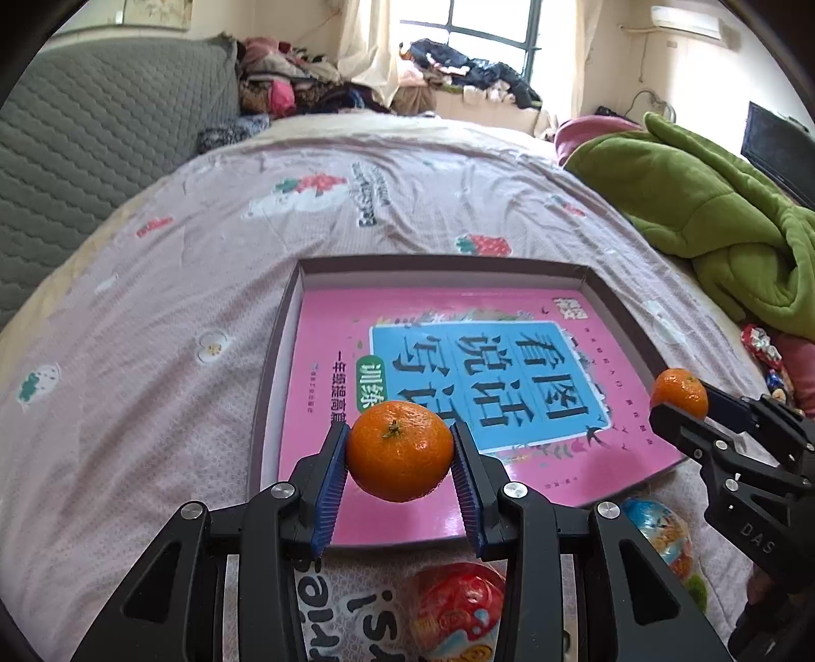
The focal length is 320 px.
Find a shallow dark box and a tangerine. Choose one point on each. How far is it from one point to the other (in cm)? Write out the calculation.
Shallow dark box: pixel (438, 264), depth ~ 27.9 cm
Tangerine: pixel (400, 449), depth ~ 9.5 cm
Gap in the image plane ~ 11.4 cm
Depth gap = 27.9 - 9.5 = 18.4 cm
Total distance = sqrt(gap in the image plane**2 + depth gap**2) = sqrt(11.4**2 + 18.4**2) = 21.6 cm
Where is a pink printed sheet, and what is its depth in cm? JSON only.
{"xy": [204, 255], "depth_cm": 29.7}
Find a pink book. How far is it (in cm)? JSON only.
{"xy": [510, 357], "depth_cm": 23.1}
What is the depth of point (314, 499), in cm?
7.2
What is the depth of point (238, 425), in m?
0.177
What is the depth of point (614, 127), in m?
0.505
